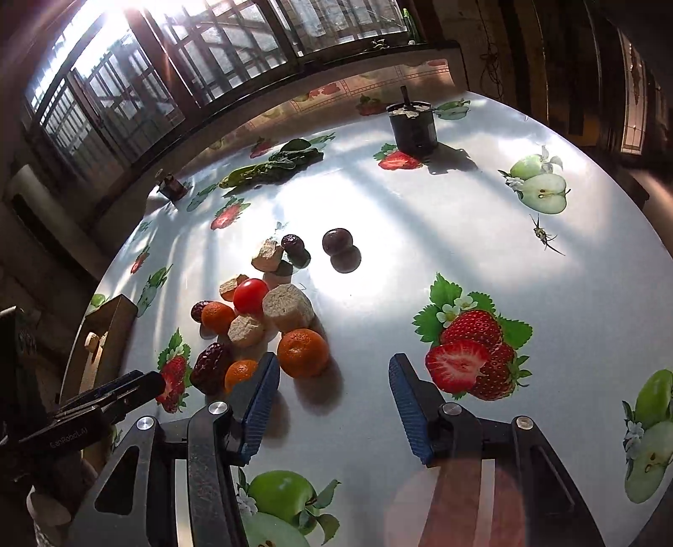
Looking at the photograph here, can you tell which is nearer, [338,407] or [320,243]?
[338,407]

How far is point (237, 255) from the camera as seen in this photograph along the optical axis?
0.926 ft

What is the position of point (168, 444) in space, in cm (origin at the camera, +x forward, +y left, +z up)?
(6.0, 5.3, -5.0)

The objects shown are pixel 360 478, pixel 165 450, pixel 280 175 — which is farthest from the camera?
pixel 280 175

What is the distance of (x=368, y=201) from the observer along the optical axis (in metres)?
0.257

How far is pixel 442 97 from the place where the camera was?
381 mm

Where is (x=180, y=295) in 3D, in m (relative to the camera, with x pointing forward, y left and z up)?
(0.285, 0.191, -0.006)

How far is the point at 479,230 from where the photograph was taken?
185 millimetres

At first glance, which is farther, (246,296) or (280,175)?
(280,175)

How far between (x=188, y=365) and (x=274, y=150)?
44.9cm

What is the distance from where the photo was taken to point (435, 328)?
0.155 meters

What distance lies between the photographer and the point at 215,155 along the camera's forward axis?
571 mm

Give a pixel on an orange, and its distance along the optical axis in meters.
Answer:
[303,352], 0.153 meters

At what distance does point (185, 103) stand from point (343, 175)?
137.3cm

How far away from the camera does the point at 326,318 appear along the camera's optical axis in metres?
0.191

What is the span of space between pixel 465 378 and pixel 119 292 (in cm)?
58.4

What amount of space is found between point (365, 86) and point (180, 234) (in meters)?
0.486

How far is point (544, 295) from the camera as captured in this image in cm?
13.4
